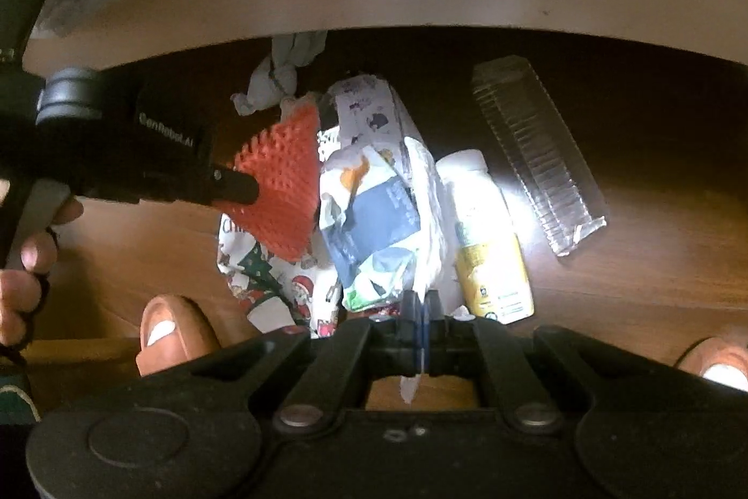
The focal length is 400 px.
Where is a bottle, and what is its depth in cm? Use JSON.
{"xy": [489, 266], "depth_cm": 28.2}
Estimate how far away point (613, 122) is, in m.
0.32
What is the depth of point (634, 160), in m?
0.31
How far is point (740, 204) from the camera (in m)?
0.28
